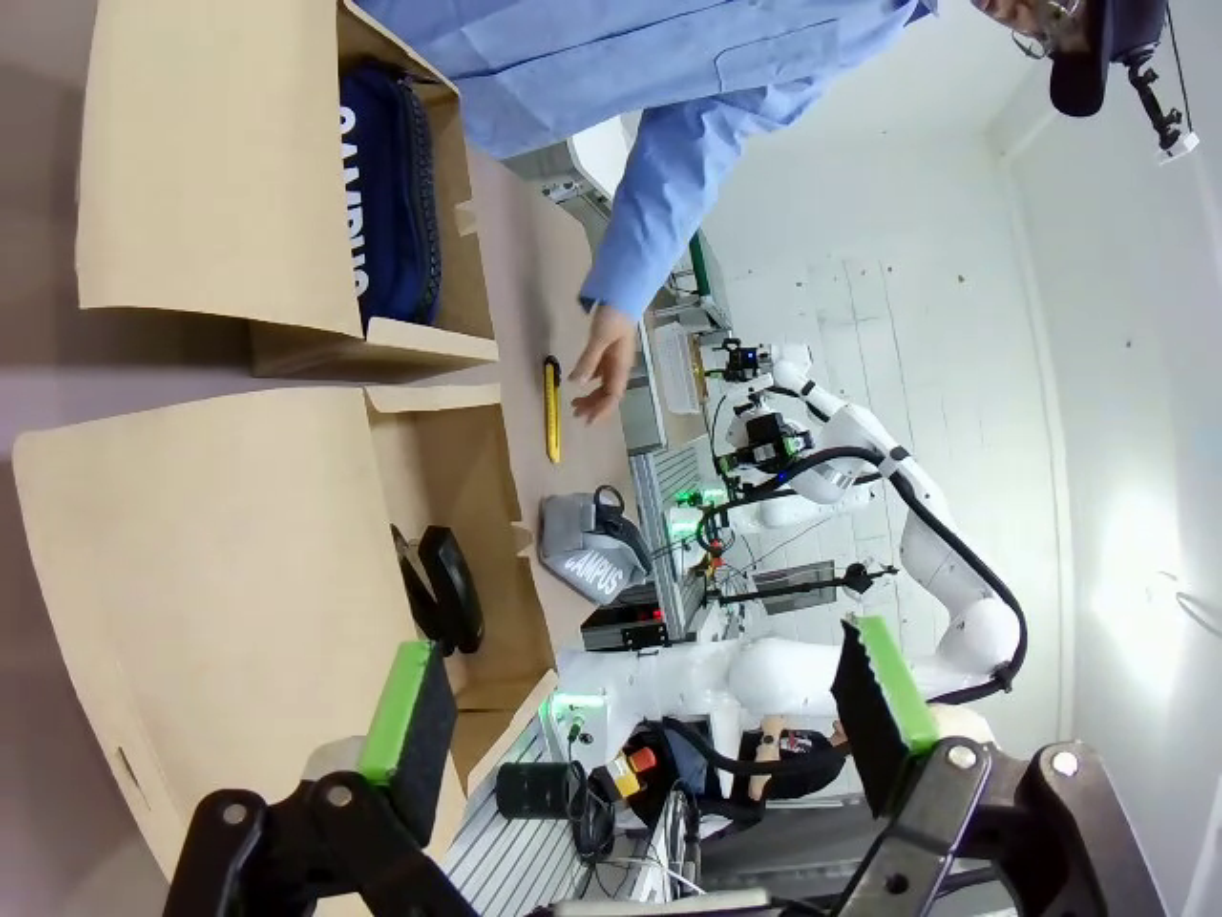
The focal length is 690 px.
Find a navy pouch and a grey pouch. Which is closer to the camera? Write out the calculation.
Navy pouch: pixel (384, 125), depth ≈ 46.1 cm
Grey pouch: pixel (592, 545), depth ≈ 78.0 cm
Compare the depths: 46.1 < 78.0
Closer: navy pouch
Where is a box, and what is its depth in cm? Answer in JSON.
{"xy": [214, 205], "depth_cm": 24.8}
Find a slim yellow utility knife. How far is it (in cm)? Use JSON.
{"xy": [548, 363], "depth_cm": 87.7}
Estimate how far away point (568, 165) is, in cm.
135.5
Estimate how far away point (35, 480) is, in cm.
16.6
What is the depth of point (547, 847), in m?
0.941
